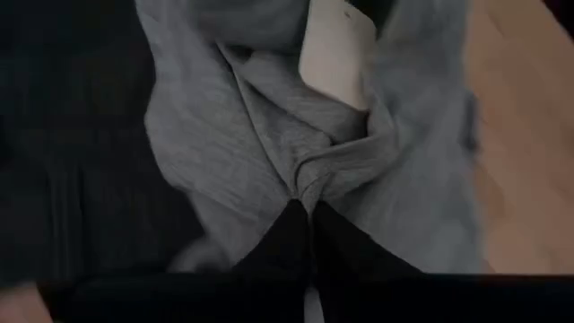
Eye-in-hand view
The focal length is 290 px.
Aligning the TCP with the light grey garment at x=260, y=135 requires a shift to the left.
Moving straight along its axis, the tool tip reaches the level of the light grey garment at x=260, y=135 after 0.05 m.
